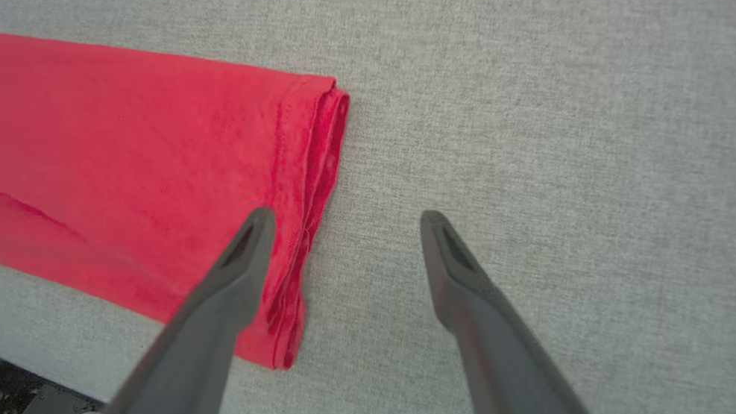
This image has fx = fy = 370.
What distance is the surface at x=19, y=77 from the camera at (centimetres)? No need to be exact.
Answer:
17 centimetres
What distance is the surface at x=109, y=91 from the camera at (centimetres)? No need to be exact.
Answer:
17 centimetres
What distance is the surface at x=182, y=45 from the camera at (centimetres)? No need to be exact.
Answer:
17 centimetres
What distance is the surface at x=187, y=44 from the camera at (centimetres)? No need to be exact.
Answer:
17 centimetres
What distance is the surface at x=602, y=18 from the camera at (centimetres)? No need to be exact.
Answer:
15 centimetres
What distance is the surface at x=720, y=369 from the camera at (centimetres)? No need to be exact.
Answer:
15 centimetres
